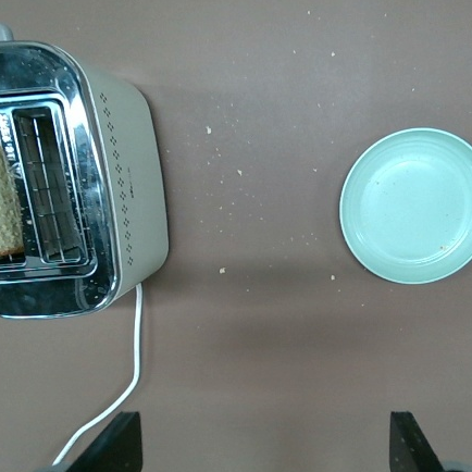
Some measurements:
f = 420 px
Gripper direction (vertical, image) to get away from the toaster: down.
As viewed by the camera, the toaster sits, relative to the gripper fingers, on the left.
